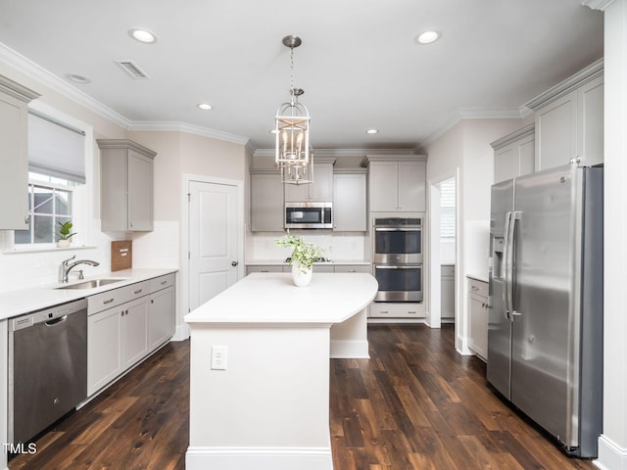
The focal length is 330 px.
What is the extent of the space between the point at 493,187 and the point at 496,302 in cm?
93

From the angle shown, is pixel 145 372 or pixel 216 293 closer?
pixel 145 372

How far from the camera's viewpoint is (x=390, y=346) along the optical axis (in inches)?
150

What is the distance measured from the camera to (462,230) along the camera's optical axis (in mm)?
3578

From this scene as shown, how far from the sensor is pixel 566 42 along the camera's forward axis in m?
2.28

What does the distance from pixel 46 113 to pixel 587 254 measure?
414 cm

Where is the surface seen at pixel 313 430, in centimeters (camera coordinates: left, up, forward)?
(0, -106, 176)

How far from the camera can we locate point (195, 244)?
4160 millimetres

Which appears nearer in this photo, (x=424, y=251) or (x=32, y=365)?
(x=32, y=365)

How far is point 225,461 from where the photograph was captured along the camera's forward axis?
1.75 meters

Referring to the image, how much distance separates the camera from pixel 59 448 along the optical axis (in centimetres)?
199

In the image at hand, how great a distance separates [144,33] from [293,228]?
319 centimetres

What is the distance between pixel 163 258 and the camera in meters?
4.01

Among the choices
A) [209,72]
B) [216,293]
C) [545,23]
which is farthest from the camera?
[216,293]

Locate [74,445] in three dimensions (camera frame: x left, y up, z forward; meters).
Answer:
(1.48, -1.31, 2.02)

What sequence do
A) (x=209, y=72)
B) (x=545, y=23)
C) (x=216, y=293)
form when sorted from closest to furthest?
(x=545, y=23) < (x=209, y=72) < (x=216, y=293)

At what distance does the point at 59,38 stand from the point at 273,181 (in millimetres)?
3012

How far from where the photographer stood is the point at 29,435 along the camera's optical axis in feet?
6.32

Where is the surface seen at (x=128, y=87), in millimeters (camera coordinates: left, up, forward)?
(1705, 1361, 3004)

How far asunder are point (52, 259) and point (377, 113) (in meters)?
3.50

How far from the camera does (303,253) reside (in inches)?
98.0

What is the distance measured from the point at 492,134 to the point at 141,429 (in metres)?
4.15

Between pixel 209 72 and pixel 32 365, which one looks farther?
pixel 209 72
